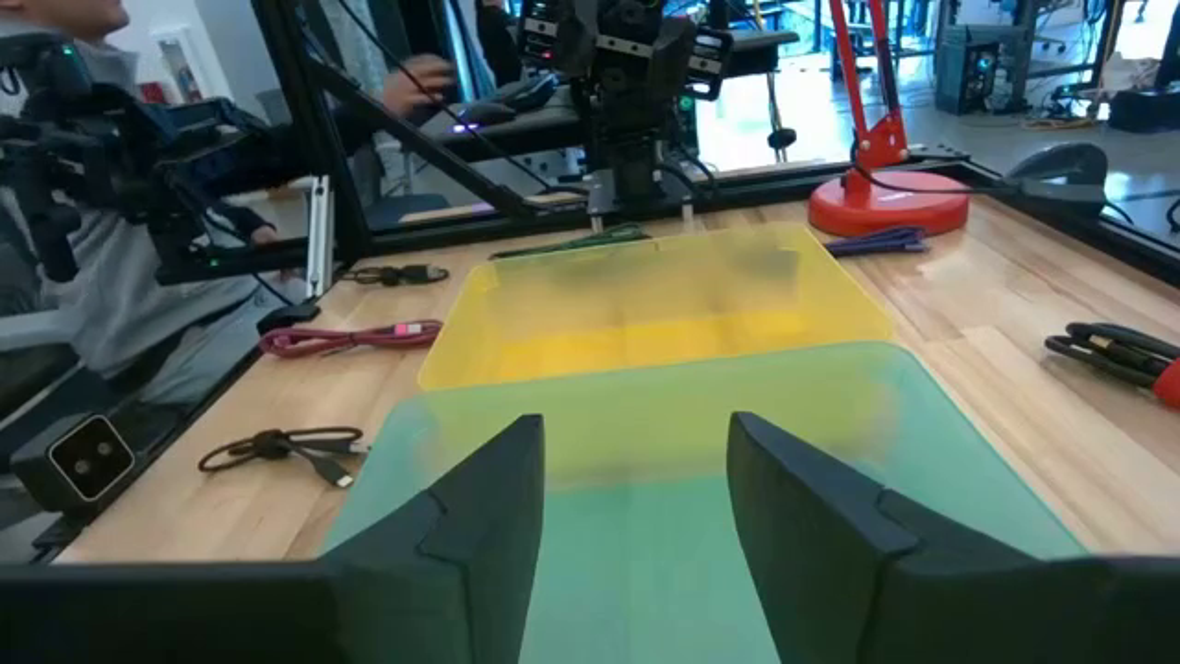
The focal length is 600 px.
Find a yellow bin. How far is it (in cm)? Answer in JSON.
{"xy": [740, 292], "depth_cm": 46.4}
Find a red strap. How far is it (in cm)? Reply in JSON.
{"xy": [1166, 388], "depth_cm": 30.8}
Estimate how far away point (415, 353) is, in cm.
49.9
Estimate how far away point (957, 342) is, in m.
0.40
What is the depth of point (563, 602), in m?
0.27
